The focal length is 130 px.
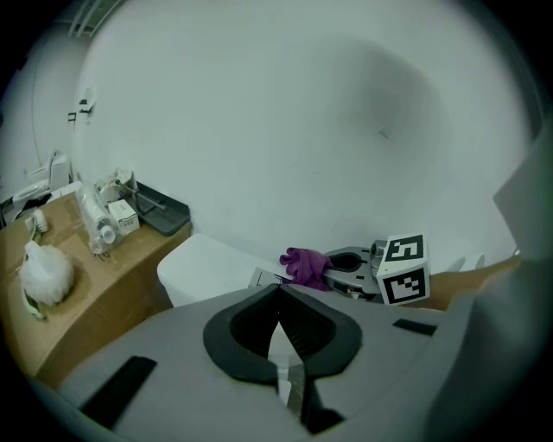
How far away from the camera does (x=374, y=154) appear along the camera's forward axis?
226 mm

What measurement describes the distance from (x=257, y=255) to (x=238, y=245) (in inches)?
2.50

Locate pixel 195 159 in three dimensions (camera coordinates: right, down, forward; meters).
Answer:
(-0.213, -0.162, 0.292)

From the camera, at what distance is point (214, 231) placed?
37.2 cm

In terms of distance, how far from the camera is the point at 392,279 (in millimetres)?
117

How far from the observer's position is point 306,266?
206 mm

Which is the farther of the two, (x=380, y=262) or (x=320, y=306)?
(x=380, y=262)

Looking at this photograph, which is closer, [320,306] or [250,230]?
[320,306]

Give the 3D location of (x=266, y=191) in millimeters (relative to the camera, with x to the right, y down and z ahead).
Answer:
(-24, -69, 298)

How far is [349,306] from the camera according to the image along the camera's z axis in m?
0.065

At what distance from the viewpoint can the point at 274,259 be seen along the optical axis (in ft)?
1.218

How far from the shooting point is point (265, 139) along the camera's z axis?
25.3 cm

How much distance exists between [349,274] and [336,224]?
0.470 feet

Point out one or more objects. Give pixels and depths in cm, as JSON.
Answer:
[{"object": "white wall", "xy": [284, 113], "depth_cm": 22.6}]

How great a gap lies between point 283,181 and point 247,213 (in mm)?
123

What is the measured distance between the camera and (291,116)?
22.6cm

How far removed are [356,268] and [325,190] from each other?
6.81 inches

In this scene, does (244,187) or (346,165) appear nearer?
(346,165)
